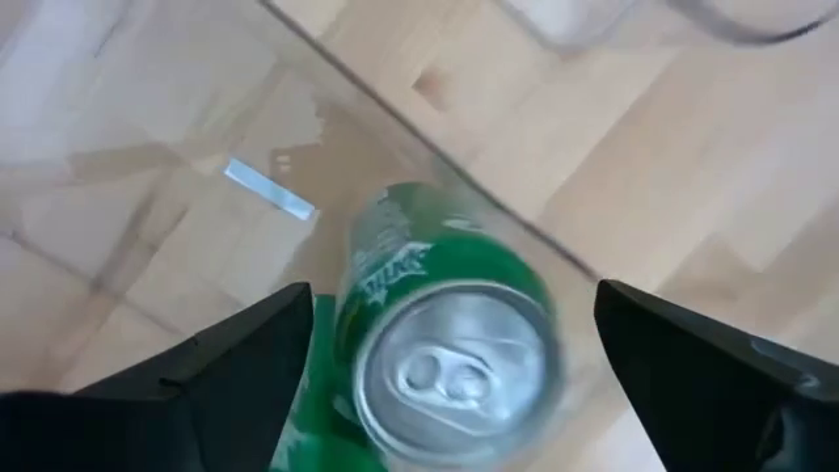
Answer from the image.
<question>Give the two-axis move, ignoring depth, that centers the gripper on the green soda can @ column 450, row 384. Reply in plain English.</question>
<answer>Just 0.2 cm to the left and 1.7 cm down.</answer>
